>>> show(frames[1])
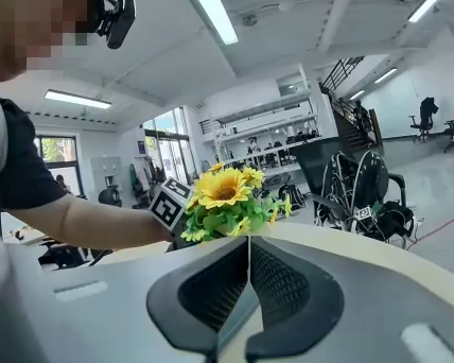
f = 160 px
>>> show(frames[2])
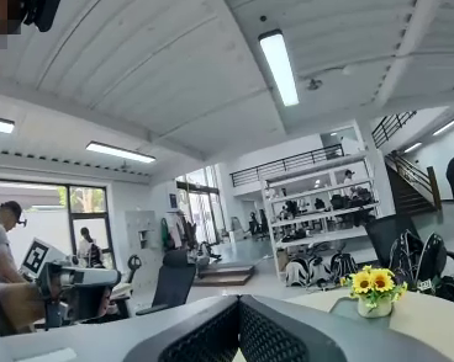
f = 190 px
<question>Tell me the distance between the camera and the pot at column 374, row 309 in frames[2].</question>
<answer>0.43 m</answer>
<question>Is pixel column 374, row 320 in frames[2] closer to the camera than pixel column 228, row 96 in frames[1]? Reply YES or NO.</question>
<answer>YES</answer>
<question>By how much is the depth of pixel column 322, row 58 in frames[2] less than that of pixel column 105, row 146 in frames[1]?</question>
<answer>1.93 m</answer>
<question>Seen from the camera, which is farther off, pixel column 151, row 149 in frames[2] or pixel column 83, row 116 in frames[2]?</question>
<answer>pixel column 151, row 149 in frames[2]</answer>
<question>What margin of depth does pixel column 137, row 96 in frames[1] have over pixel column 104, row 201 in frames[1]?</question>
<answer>1.45 m</answer>
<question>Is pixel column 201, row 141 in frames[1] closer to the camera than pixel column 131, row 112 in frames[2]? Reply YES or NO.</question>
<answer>NO</answer>
